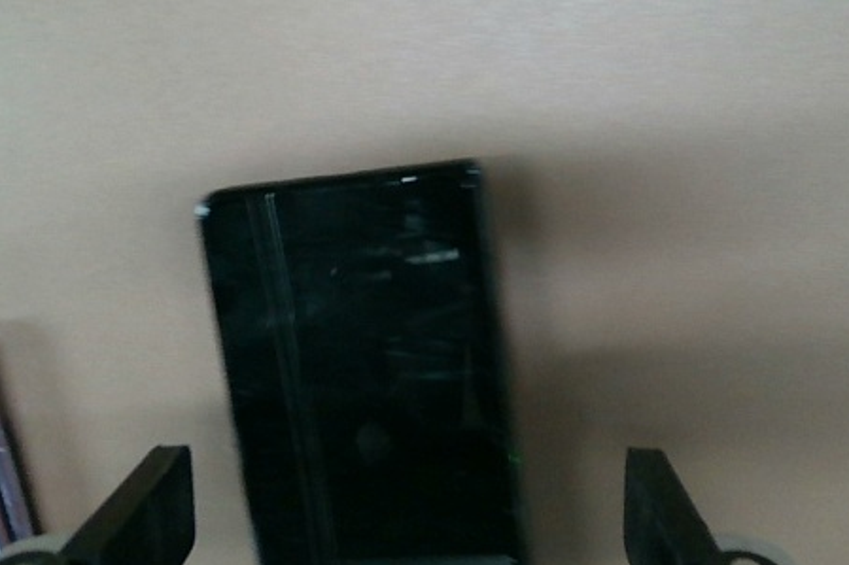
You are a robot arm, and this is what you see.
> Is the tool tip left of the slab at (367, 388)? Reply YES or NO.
NO
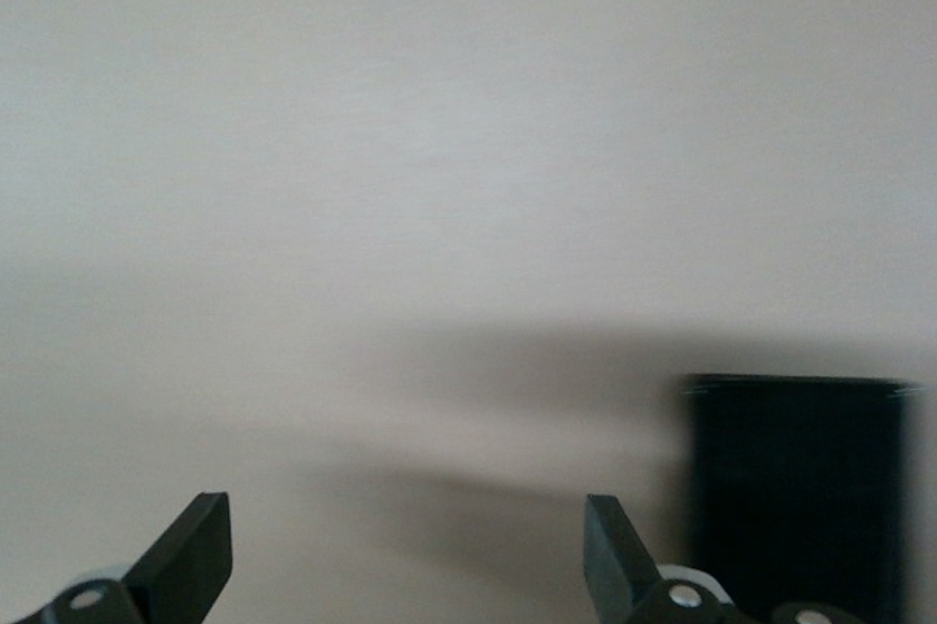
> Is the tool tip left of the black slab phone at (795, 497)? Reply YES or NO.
YES
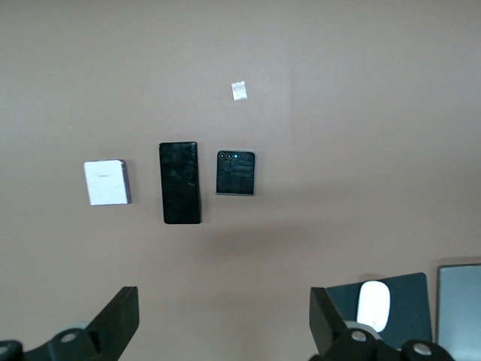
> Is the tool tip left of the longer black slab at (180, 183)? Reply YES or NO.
NO
